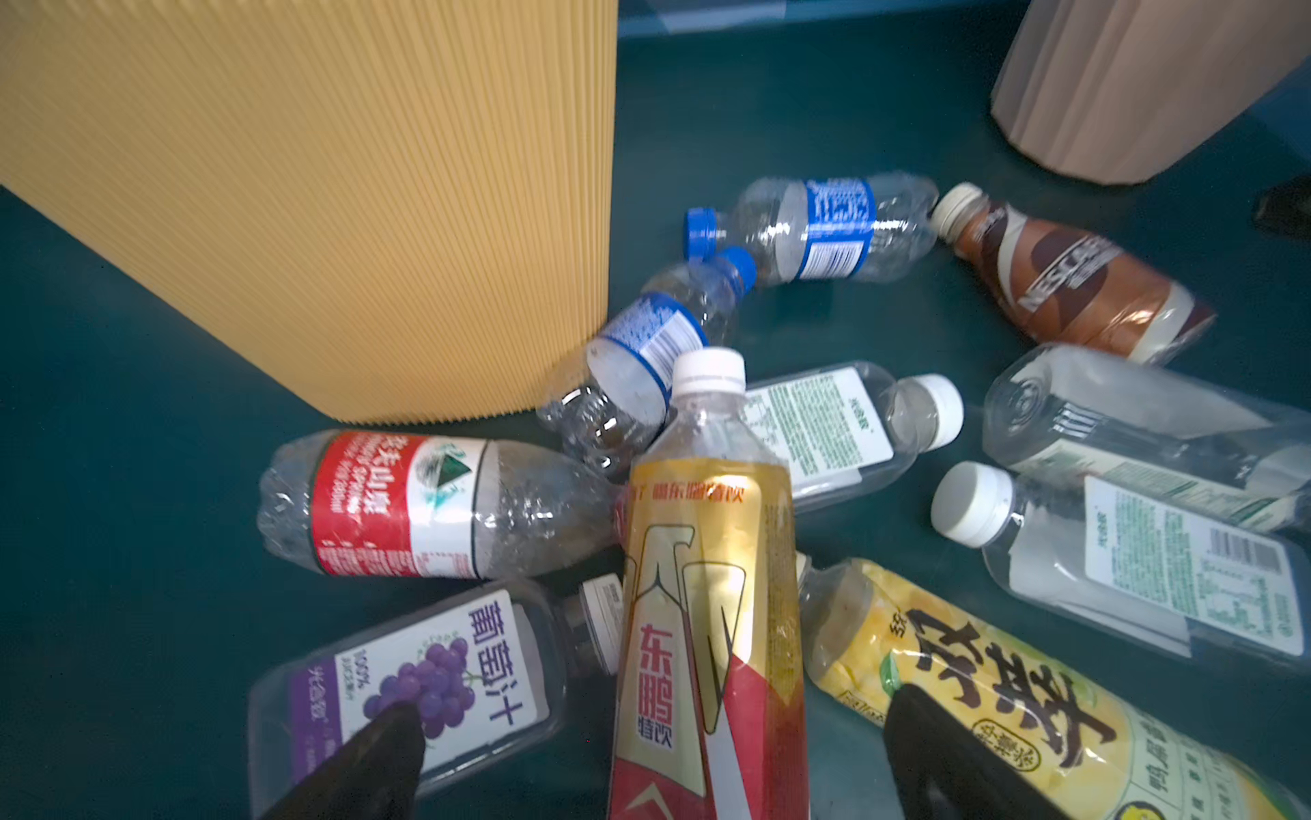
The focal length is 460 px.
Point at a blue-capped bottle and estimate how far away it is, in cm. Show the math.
Pixel: (816, 229)
Endpoints: (686, 233), (930, 226)
Size in pixels = √((930 − 686)² + (233 − 226)²) = 244 px
Real size ≈ 15.4 cm
Distance from the camera = focal length × real size ÷ size in pixels = 460 × 15.4 ÷ 244 = 29.0 cm
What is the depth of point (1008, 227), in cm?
30.7
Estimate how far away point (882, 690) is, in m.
0.186
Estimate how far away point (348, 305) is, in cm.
18.6
